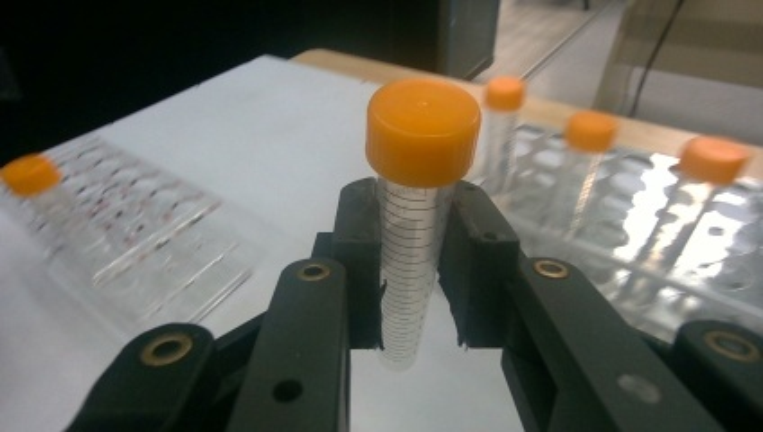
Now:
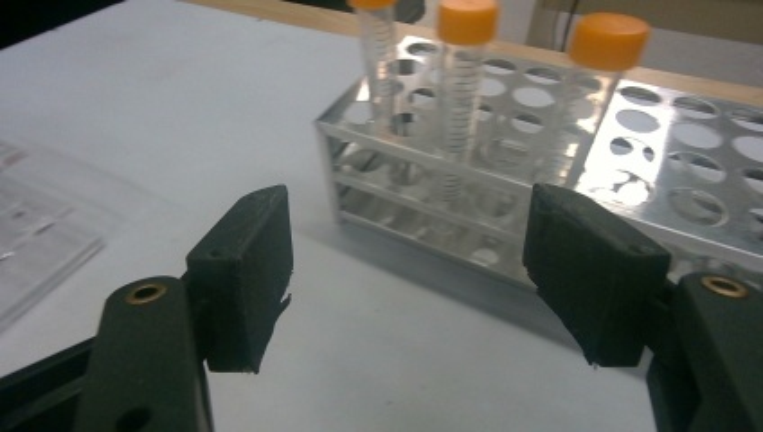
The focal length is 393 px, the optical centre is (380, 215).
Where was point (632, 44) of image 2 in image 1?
[731, 166]
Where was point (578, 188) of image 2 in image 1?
[675, 269]
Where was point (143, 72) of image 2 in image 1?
[269, 126]
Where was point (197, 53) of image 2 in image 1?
[312, 111]
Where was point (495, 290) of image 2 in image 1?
hidden
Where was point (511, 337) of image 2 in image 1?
hidden
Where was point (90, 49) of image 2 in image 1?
[227, 104]
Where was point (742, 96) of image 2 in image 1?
out of view
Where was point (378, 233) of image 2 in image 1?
hidden
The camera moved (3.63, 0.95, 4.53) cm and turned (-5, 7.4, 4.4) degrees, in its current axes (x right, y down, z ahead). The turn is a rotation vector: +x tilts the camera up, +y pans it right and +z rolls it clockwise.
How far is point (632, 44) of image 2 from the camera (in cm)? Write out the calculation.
In image 1: (731, 166)
Lens distortion: small
Without the rotation = (731, 166) rotated by (5, -7.4, -4.4) degrees = (648, 114)
Parallax in y = 114 - 44 = 70 px
Pixels from centre = 114 - 215 = -101 px
Depth = (focal length * move down - pixels from centre * move ahead) / parallax = (393 * 0.95 - (-101) * 4.53) / 70 = (373.35 - (-457.53)) / 70 = 830.88 / 70 = 11.9 cm
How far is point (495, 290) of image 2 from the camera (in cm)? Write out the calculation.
In image 1: hidden, so can't triangulate
Estimated depth ~ 20.3 cm
